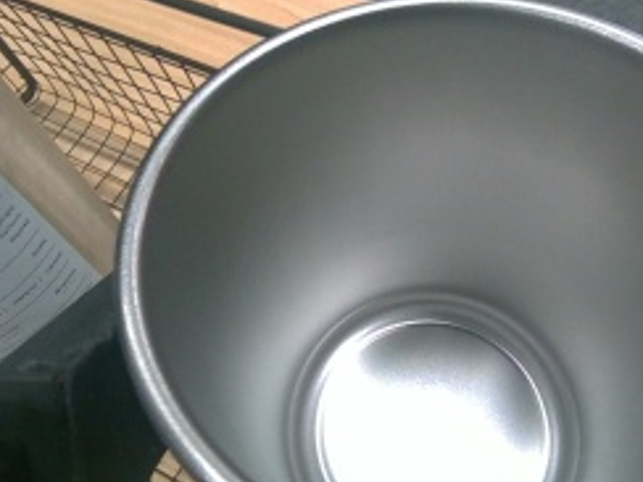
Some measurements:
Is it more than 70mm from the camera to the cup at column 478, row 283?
yes

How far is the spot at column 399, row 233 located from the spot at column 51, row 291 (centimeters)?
My estimate is 14.0cm.

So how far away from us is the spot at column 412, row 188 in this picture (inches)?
4.0in or so.

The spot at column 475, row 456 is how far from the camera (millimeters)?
104mm from the camera.

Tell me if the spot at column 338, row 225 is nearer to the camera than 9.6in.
yes

